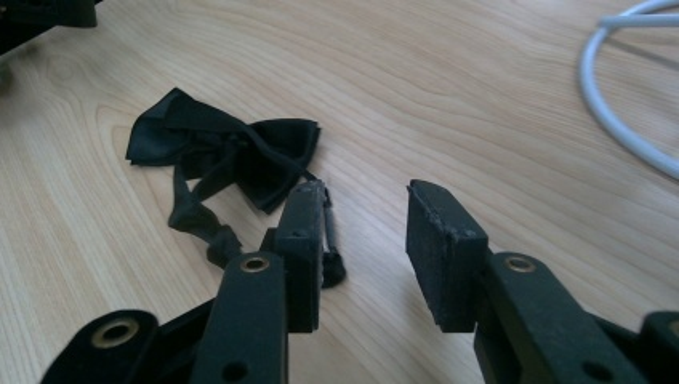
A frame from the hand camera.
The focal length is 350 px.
1. For this image, is the camera closer to the point at (119, 64) or not, when compared with the point at (172, 282)? Return a boolean.
false
2. Estimate the distance between the camera and the point at (68, 48). Tell me briefly.
27.0 cm from the camera.
3. In terms of depth, which comes first from the camera: the point at (218, 311) or the point at (434, 152)? Answer in a sentence.
The point at (218, 311) is nearer.
4. Check: the point at (662, 202) nearer than 18 cm to camera? Return a boolean.
true
5. Camera-to-point at (369, 316) range? Tell me briefly.
About 12.1 cm from the camera.
6. How long would a straight line from the point at (172, 282) to the point at (68, 48) be? Tell me briefly.
Just about 24.3 cm.
